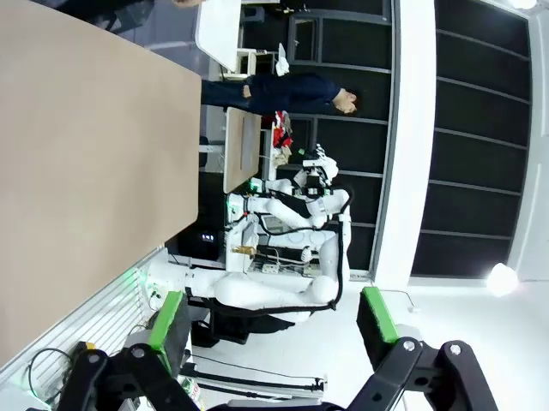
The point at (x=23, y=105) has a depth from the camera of 37cm.
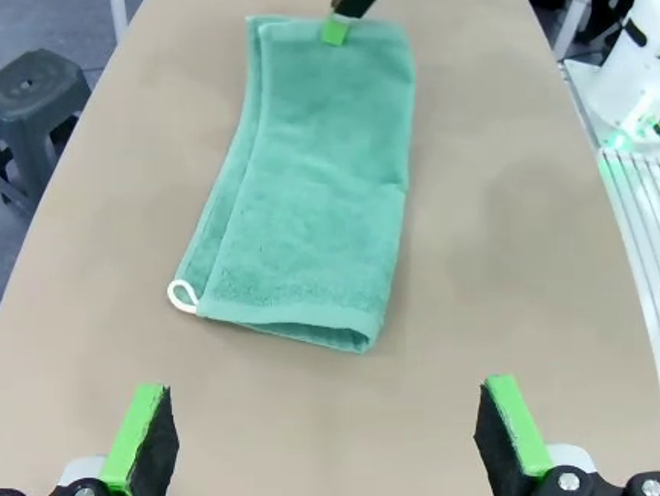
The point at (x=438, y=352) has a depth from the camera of 44cm.
